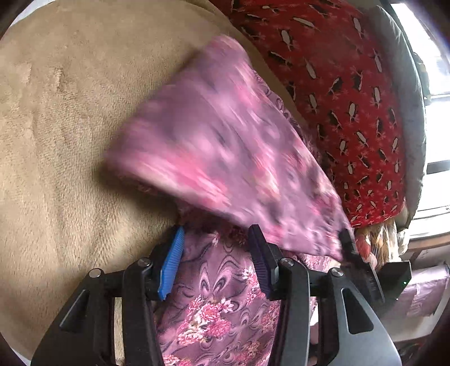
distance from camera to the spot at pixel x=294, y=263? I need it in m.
0.074 m
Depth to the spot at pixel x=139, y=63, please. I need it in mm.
102 mm
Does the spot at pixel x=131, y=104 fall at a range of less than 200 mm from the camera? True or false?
true
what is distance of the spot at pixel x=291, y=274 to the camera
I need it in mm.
67 mm
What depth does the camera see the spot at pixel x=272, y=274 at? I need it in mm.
72 mm
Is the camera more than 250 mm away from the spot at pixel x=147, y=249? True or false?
false
